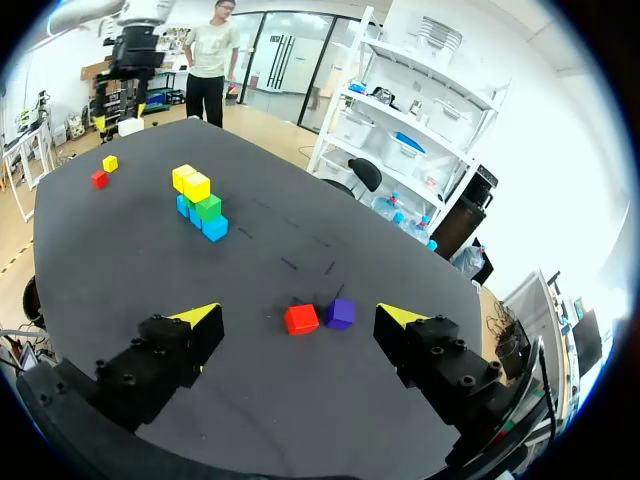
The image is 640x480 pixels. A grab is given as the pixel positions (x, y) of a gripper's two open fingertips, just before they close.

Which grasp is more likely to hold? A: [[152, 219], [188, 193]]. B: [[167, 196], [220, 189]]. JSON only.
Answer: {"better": "B", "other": "finger_hits_object"}

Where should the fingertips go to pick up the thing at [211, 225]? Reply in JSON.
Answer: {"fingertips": [[172, 200], [221, 191]]}

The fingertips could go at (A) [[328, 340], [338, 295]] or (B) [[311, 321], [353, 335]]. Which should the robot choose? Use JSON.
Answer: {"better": "A", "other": "blocked"}

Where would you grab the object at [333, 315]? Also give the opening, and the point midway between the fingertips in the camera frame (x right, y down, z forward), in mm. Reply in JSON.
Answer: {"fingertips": [[325, 298], [349, 336]], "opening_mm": 65, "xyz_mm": [44, 118, 275]}

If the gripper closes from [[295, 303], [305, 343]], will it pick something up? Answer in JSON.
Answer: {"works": true}

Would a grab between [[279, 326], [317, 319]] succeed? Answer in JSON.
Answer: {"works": true}

